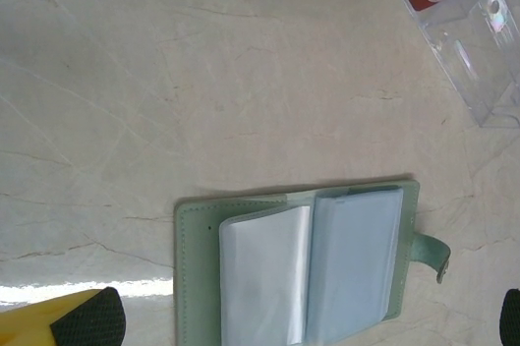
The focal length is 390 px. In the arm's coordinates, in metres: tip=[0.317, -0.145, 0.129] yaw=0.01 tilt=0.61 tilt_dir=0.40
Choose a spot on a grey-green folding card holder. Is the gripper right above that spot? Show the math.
Grey-green folding card holder: at (200, 217)
Spot straight below the gripper: (183, 193)
Offset right in the image ≈ 0.006 m
Offset up in the image ≈ -0.013 m
Image right, in the arm's axes = (cos(yaw), sin(yaw)) = (cos(0.01), sin(0.01)) = (1.000, 0.010)
Image up, in the arm's axes = (-sin(yaw), cos(yaw)) = (-0.010, 1.000)
Move = offset right × image right + offset up × image up = 0.006 × (1.000, 0.010) + (-0.013) × (-0.010, 1.000) = (0.006, -0.013) m
New position = tip + move = (0.317, -0.145) + (0.006, -0.013) = (0.323, -0.158) m
Distance to move = √(0.006² + (-0.013)²) = 0.014 m
Lined up (within 0.02 m)? 0.014 < 0.02, so yes
